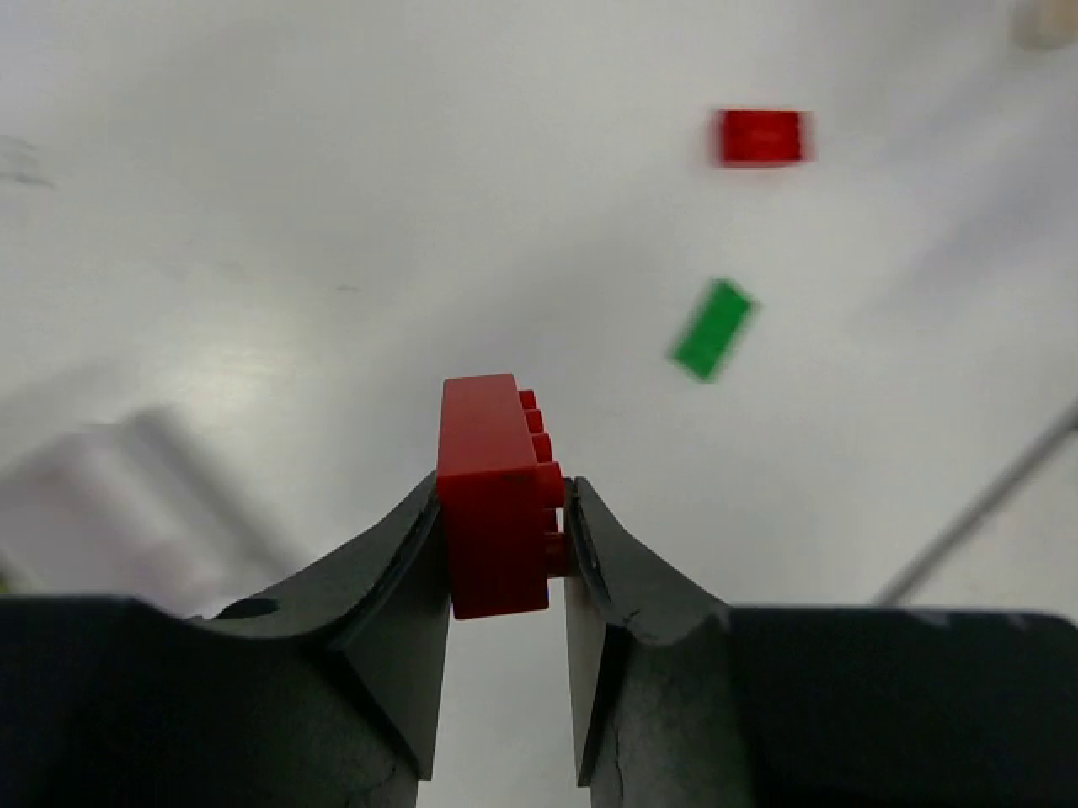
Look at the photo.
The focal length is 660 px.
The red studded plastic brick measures 2.4 centimetres across.
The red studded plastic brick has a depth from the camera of 12.5 centimetres.
